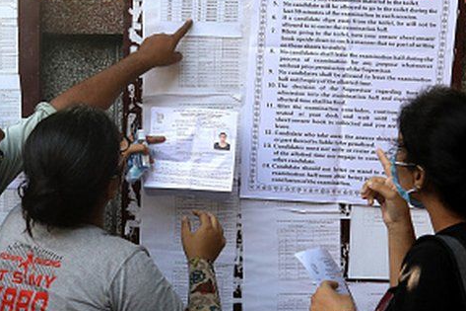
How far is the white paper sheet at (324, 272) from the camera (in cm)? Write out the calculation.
Edge pixels: (313, 247), (347, 294)
Real size ≈ 16.4 cm
Apparent size = √((347 − 313)² + (294 − 247)²) = 58 px
Focal length ≈ 930 px
Depth = focal length × real size ÷ apparent size = 930 × 16.4 ÷ 58 = 263.0 cm
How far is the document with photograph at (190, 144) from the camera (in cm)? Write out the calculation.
Edge pixels: (144, 128), (237, 128)
Real size ≈ 30.7 cm
Apparent size = 237 − 144 = 93 px
Depth = focal length × real size ÷ apparent size = 930 × 30.7 ÷ 93 = 307.0 cm
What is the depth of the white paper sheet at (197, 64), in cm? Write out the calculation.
Edge pixels: (143, 76), (243, 78)
Real size ≈ 33.5 cm
Apparent size = √((243 − 143)² + (78 − 76)²) = 100 px
Depth = focal length × real size ÷ apparent size = 930 × 33.5 ÷ 100 = 311.6 cm
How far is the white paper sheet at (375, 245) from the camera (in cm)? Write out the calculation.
Edge pixels: (349, 232), (432, 232)
Real size ≈ 28.3 cm
Apparent size = 432 − 349 = 83 px
Depth = focal length × real size ÷ apparent size = 930 × 28.3 ÷ 83 = 317.1 cm
